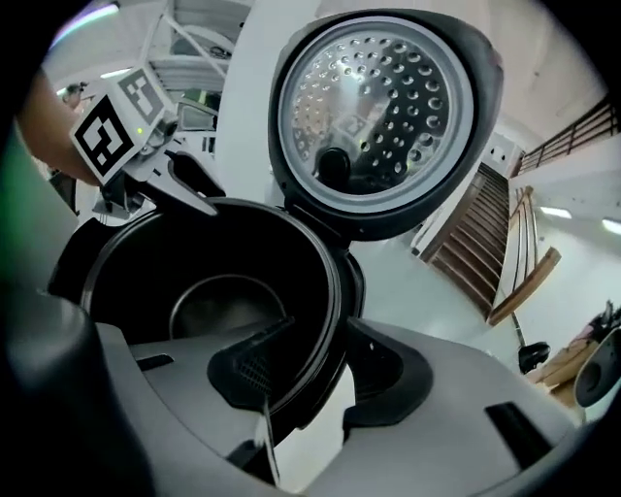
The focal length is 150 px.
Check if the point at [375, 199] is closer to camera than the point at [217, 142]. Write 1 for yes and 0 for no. 1
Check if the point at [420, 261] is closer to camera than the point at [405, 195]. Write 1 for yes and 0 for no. 0
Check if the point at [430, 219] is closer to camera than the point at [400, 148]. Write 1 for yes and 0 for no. 0
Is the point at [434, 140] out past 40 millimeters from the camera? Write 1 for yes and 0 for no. 1
